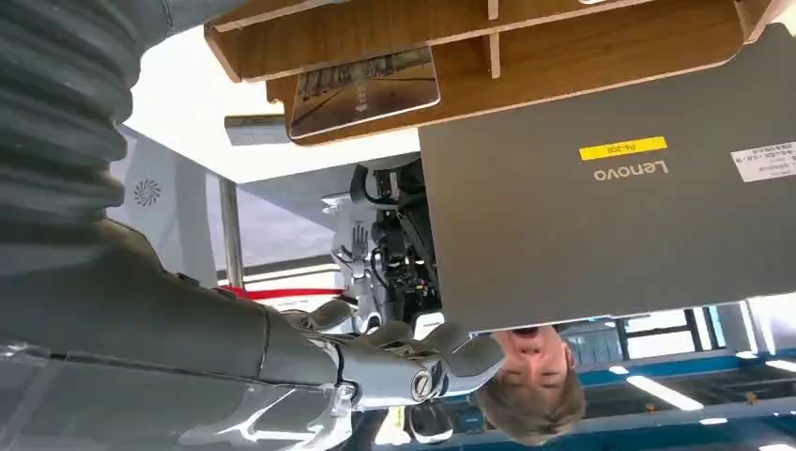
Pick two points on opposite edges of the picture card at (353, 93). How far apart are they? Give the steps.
Actual size: about 5.4 cm
Opposite edges: (292, 108), (436, 73)
Apparent size = sqrt((436 - 292)^2 + (108 - 73)^2) = 148 px
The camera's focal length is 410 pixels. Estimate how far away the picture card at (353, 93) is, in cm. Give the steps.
Distance from the camera = focal length * actual size / apparent size = 410 * 5.4 / 148 = 15.0 cm
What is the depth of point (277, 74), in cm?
15.8
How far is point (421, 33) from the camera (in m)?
0.150
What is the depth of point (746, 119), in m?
0.344
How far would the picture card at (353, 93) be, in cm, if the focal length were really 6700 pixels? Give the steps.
Distance from the camera = focal length * actual size / apparent size = 6700 * 5.4 / 148 = 244.5 cm
